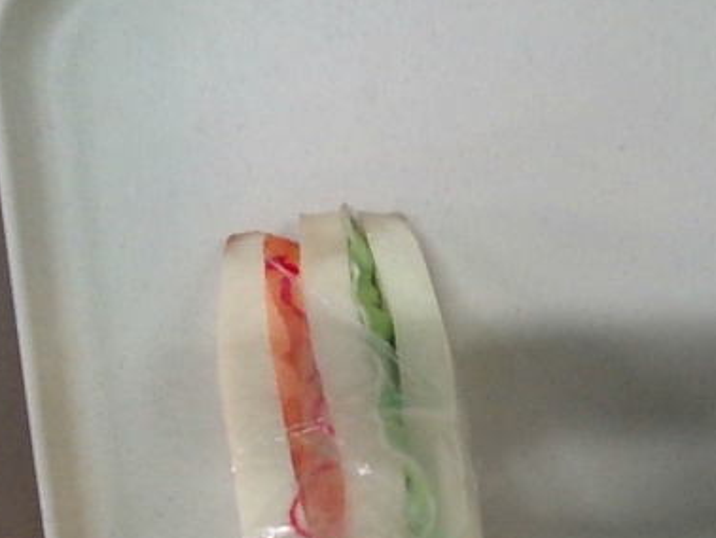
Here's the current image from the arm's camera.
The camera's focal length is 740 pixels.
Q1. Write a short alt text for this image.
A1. Wrapped sandwich on a pale tray

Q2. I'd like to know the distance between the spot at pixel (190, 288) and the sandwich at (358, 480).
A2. around 8.7 centimeters

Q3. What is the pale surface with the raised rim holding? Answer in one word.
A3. Sandwich

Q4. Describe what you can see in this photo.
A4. A sandwich-like item in clear wrapping lies on a pale, tray-like surface with a raised edge. It has three cream-coloured layers with an orange-red filling and a green filling between them. A soft shadow falls to its right, and a strip of brown shows at the left edge of the photo.

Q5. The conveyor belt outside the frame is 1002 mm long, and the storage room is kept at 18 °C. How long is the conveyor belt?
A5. The conveyor belt is 1002 mm long.

